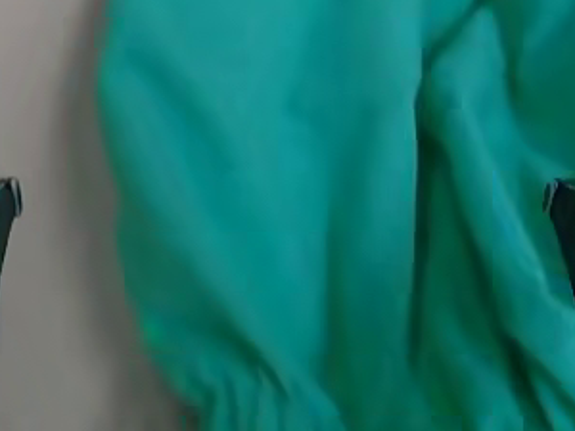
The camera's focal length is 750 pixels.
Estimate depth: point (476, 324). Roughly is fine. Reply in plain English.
It's roughly 0.14 m from the lens.
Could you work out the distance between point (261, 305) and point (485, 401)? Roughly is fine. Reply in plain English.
I'd say 0.04 m.
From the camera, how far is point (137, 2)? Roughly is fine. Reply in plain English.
About 0.16 m.
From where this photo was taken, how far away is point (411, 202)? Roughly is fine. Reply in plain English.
It's 0.15 m away.
